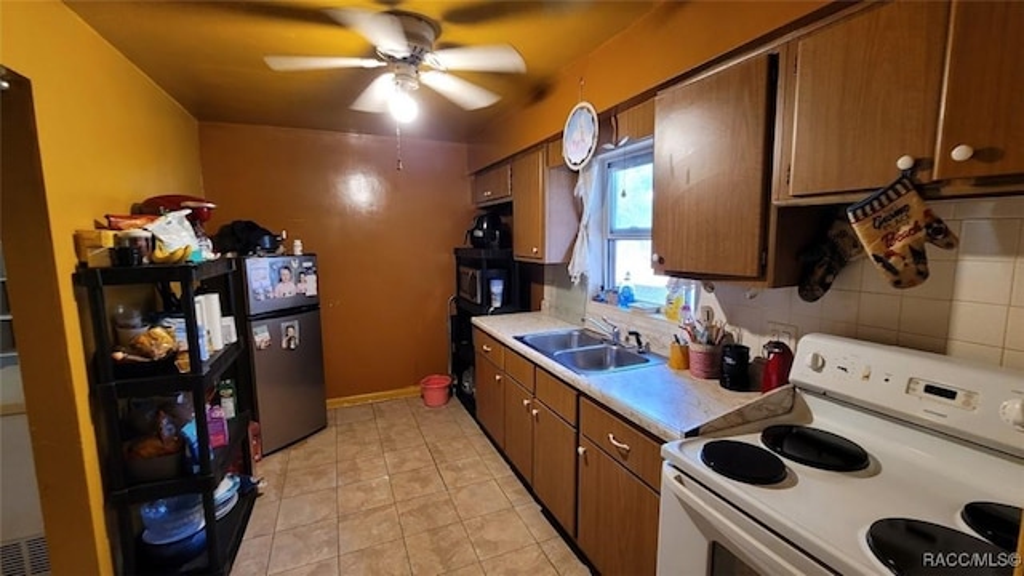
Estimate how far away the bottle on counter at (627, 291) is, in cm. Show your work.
Edge pixels: (625, 271), (629, 307)
Real span ≈ 21.1 cm
Span in pixels = √((629 - 625)² + (307 - 271)²) = 36 px
Focal length ≈ 410 px
Depth = focal length × real span / span in pixels = 410 × 21.1 / 36 = 240.3 cm
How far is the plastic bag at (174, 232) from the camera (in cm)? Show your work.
Edge pixels: (145, 229), (188, 218)
Real span ≈ 18.4 cm
Span in pixels = √((188 - 145)² + (229 - 218)²) = 44 px
Depth = focal length × real span / span in pixels = 410 × 18.4 / 44 = 171.5 cm
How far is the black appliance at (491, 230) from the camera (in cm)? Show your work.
Edge pixels: (466, 234), (511, 234)
Real span ≈ 35.7 cm
Span in pixels = 511 - 466 = 45 px
Depth = focal length × real span / span in pixels = 410 × 35.7 / 45 = 325.3 cm
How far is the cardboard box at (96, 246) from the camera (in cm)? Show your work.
Edge pixels: (73, 244), (114, 244)
Real span ≈ 14.7 cm
Span in pixels = 114 - 73 = 41 px
Depth = focal length × real span / span in pixels = 410 × 14.7 / 41 = 147.0 cm
